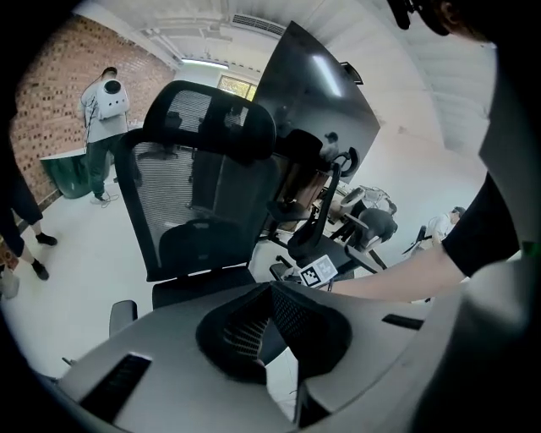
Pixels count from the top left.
### So how much further back is pixel <286, 192> than pixel <222, 240>, then?
(a) 44.9 in (b) 21.4 in (c) 10.2 in (d) 4.9 in
b

### how far away is the chair seat located at <198, 284> from pixel <357, 255>
(a) 15.0 in (b) 4.1 in (c) 7.9 in (d) 28.6 in
d

### Figure out whether pixel <188, 198> or the chair seat located at <198, 284> is nearer the camera.
(a) pixel <188, 198> (b) the chair seat located at <198, 284>
a

### Give the 3D distance separating pixel <254, 207> and pixel <188, 198>.
(a) 31.1 in (b) 20.3 in (c) 8.7 in (d) 13.3 in
c

### Which of pixel <363, 259> and pixel <152, 229> is the camera farther from?
(a) pixel <152, 229> (b) pixel <363, 259>
b

